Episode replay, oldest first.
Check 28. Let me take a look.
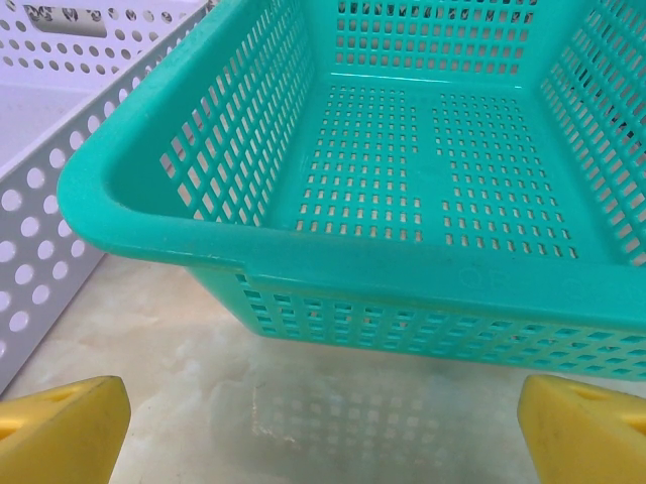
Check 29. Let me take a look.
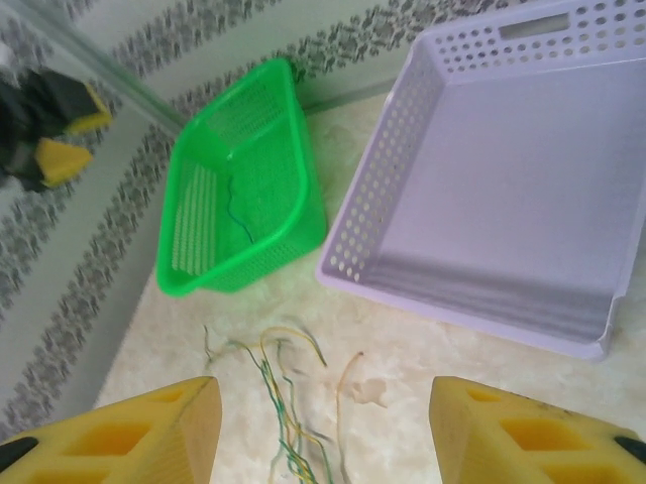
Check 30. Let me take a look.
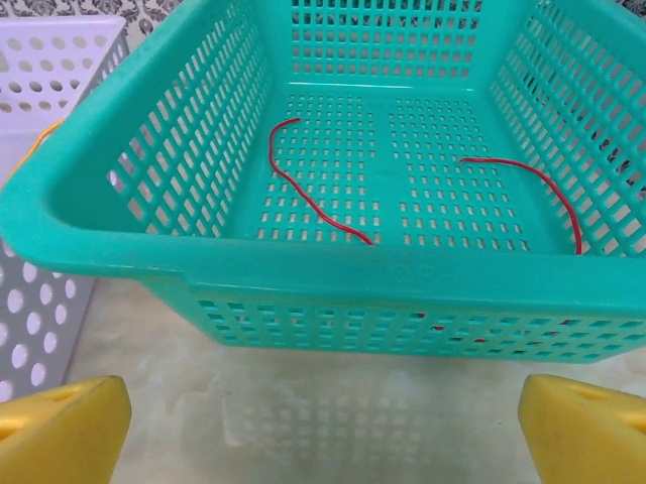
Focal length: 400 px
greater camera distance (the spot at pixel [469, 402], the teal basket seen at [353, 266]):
The spot at pixel [469, 402]
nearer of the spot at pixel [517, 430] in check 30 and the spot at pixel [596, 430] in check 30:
The spot at pixel [596, 430] in check 30
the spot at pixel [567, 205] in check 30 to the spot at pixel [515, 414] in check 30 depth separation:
5.8 centimeters
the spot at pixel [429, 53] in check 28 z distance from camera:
35.3 centimeters
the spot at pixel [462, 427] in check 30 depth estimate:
17.0 centimeters
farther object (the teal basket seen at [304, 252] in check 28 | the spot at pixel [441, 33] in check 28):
The spot at pixel [441, 33] in check 28
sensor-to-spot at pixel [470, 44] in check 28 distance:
34.5 centimeters
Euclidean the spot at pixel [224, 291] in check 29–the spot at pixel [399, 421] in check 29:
30.7 centimeters
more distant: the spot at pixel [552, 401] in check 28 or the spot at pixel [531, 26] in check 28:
The spot at pixel [531, 26] in check 28
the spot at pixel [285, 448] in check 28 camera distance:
16.0 centimeters
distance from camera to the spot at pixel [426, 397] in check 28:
17.5 centimeters
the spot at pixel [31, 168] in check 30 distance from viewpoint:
11.8 centimeters
